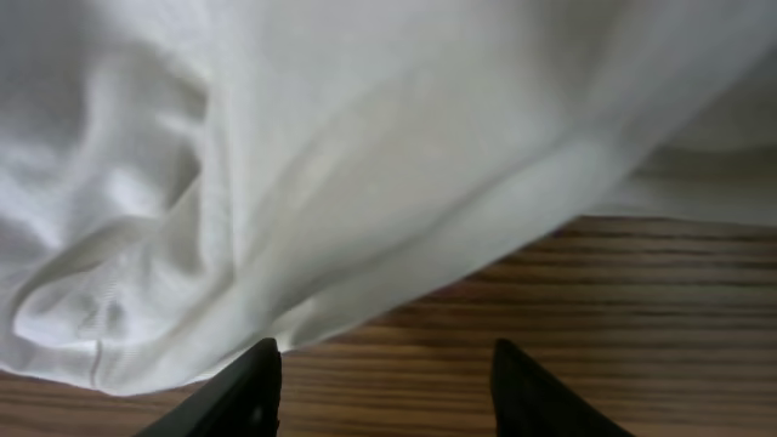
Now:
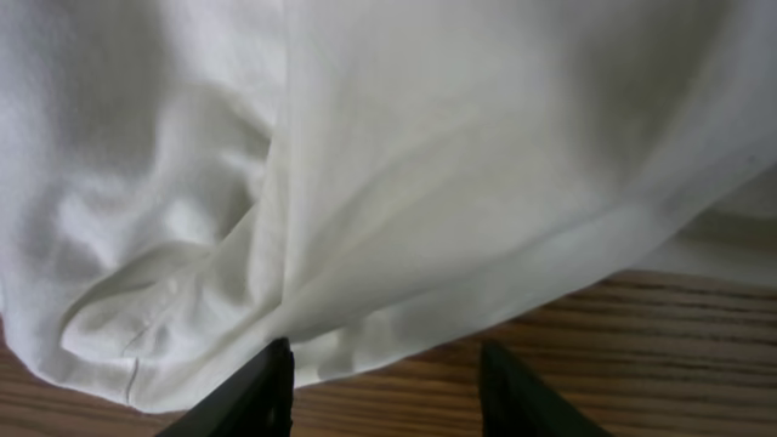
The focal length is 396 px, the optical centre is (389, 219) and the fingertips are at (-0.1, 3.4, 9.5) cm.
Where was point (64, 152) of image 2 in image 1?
out of view
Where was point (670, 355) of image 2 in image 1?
[640, 303]
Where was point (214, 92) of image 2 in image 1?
[146, 52]
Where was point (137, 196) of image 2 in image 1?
[71, 167]
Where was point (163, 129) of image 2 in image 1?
[93, 94]
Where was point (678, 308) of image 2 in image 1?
[646, 255]
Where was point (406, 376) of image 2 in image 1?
[379, 342]
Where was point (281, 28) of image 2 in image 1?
out of view
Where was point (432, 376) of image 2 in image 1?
[405, 341]
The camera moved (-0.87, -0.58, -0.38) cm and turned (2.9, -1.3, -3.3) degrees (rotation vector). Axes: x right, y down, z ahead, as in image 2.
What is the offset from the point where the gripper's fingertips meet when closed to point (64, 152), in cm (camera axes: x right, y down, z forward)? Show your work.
Same point in image 1: out of view, so can't triangulate
Depth by eye ~ 8.1 cm
Right of the camera = (x - centre x) * depth / focal length = (64 - 389) * 8.1 / 396 = -6.6 cm
Down from the camera = (y - centre y) * depth / focal length = (152 - 219) * 8.1 / 396 = -1.4 cm
Offset = (right, down, depth) - fingertips = (-6.6, -1.4, 8.1) - (-0.1, 3.4, 9.5) = (-6.5, -4.8, -1.4) cm
Between the fingers? no
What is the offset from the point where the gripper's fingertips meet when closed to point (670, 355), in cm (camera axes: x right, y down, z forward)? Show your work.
Same point in image 1: (640, 303)
Lens distortion: small
Corrected for the turn = (640, 303) rotated by (-2.9, 1.3, 3.3) degrees = (650, 341)
Disparity in x = 650 - 670 = -20 px
Pixels from centre = 650 - 389 = 261 px
Depth = (focal length * move right - pixels from centre * move ahead) / disparity = (396 * (-0.87) - 261 * (-0.38)) / (-20) = (-344.52 - (-99.18)) / (-20) = -245.34 / (-20) = 12.3 cm
Right of the camera ~ 8.9 cm
Down from the camera ~ 4.3 cm
Offset = (right, down, depth) - fingertips = (8.9, 4.3, 12.3) - (-0.1, 3.4, 9.5) = (9.0, 0.9, 2.8) cm
Between the fingers? no
